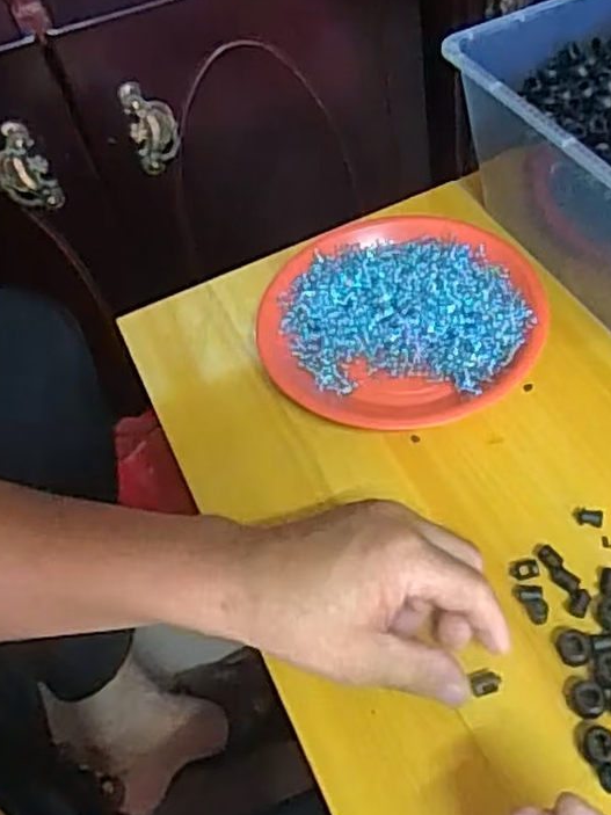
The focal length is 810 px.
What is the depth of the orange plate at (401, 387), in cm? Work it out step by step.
Endpoints: (254, 323), (548, 323)
Actual size ≈ 20.4 cm
Size in pixels = 548 - 254 = 294 px
Depth = focal length × actual size / size in pixels = 810 × 20.4 / 294 = 56.2 cm
